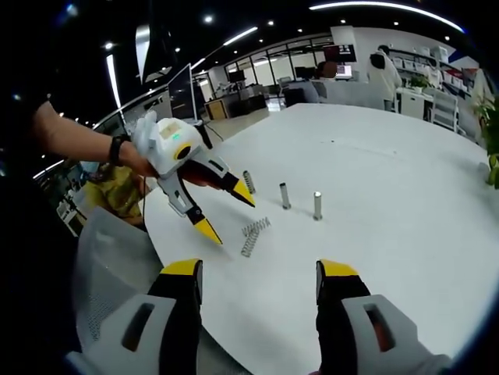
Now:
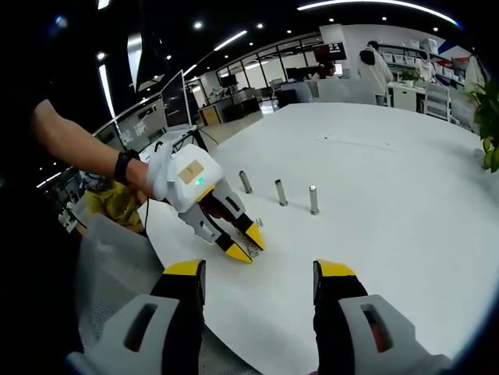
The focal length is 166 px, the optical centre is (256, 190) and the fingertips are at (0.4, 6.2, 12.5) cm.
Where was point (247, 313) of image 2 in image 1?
[243, 313]
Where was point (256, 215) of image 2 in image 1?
[258, 215]
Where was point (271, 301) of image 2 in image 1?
[269, 302]
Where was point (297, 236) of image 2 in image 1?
[299, 241]
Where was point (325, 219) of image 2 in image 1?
[328, 225]
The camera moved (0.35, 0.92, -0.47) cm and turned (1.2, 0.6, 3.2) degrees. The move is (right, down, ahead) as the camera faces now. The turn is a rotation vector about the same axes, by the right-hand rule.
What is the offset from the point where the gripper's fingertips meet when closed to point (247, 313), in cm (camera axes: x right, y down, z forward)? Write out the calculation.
Match in image 1: (243, 313)
Lens distortion: too large to triangulate
Depth ≈ 18.4 cm
Right of the camera ≈ -1.3 cm
Down from the camera ≈ 17.1 cm
From the fingertips = (right, down, depth) - fingertips = (-1.3, 17.1, 18.4) - (0.4, 6.2, 12.5) = (-1.7, 10.9, 5.9) cm
Between the fingers? no
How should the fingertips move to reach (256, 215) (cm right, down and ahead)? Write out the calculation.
Match in image 1: (258, 215)
Lens distortion: small
With the camera's turn undone = (258, 215) rotated by (-1.2, -0.6, -3.2) degrees = (258, 218)
Disparity in y = 218 - 215 = 3 px, too small to triangulate
Depth ≈ 33.5 cm
Right of the camera = (x - centre x) · depth / focal length = (256 - 256) · 33.5 / 166 = 0.0 cm
Down from the camera = (y - centre y) · depth / focal length = (215 - 190) · 33.5 / 166 = 5.0 cm
From the fingertips = (right, down, depth) - fingertips = (0.0, 5.0, 33.5) - (0.4, 6.2, 12.5) = (-0.4, -1.2, 21.0) cm
Between the fingers? no
